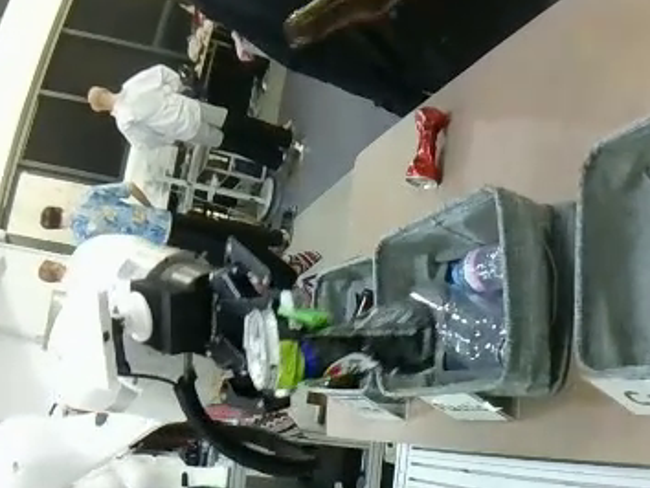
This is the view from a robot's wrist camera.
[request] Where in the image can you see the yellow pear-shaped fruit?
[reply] I can't spot any yellow pear-shaped fruit.
[request] Are the camera and pixel (538,160) less than 38 centimeters apart? (yes/no)
[reply] No.
[request] Give a pixel on the red can, and its distance along the optical axis in cm.
[reply] (428,144), 104 centimeters
